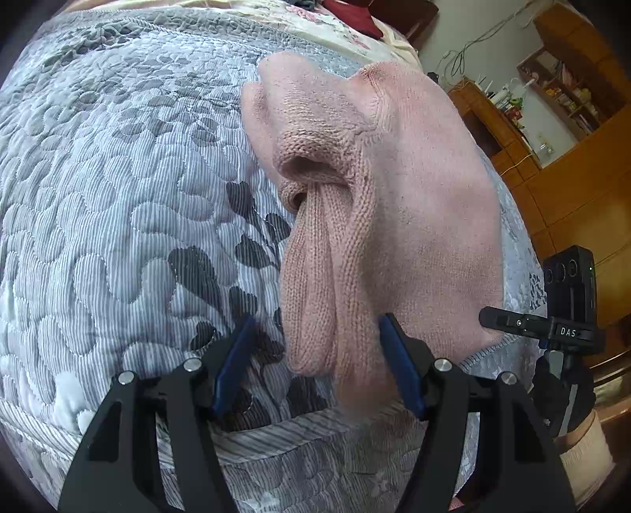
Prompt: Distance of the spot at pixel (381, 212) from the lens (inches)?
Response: 4.2 inches

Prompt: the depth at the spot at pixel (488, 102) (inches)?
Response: 53.2 inches

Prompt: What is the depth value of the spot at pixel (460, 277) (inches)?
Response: 6.0 inches

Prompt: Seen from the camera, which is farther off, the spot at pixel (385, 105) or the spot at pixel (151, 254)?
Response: The spot at pixel (385, 105)

